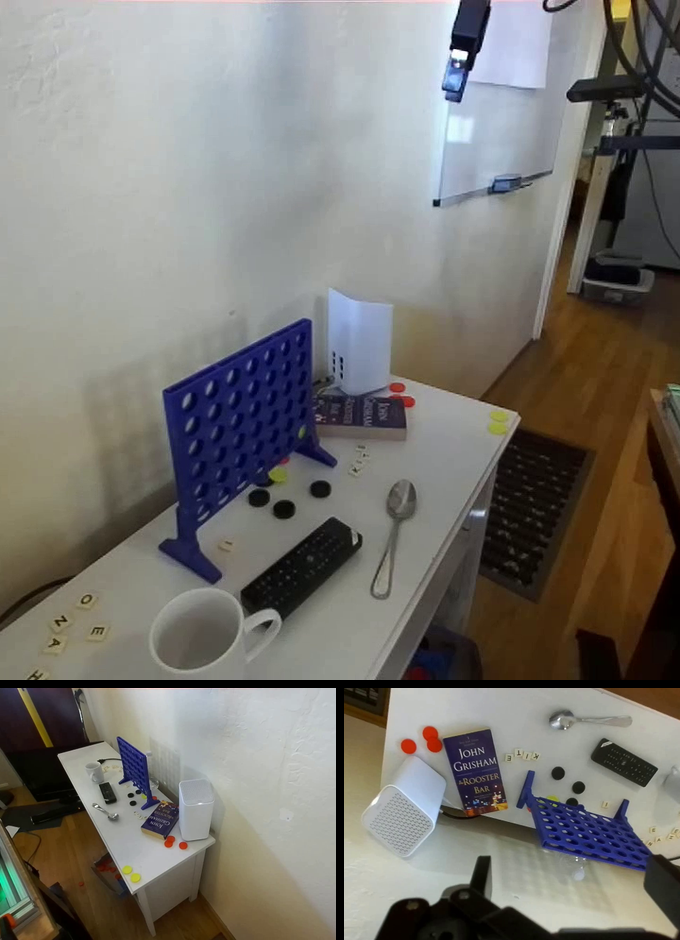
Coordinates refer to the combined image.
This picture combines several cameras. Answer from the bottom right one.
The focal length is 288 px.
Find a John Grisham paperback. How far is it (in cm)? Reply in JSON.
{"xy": [476, 772], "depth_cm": 65.2}
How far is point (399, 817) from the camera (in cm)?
50.0
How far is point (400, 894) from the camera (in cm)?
48.5
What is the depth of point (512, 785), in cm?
70.5
